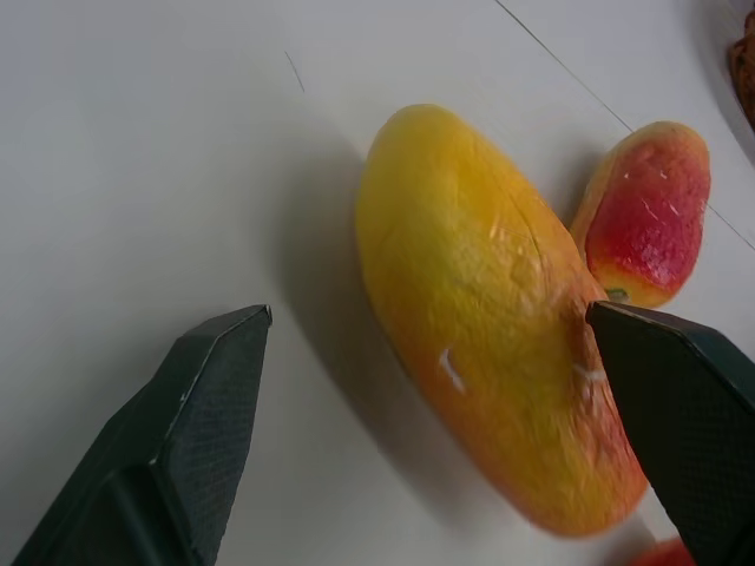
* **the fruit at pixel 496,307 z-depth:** 0.089 m
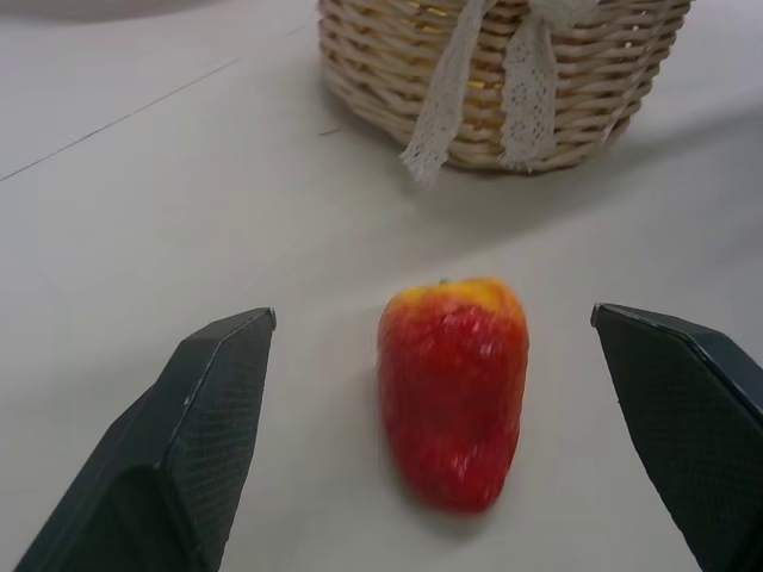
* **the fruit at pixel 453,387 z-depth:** 0.127 m
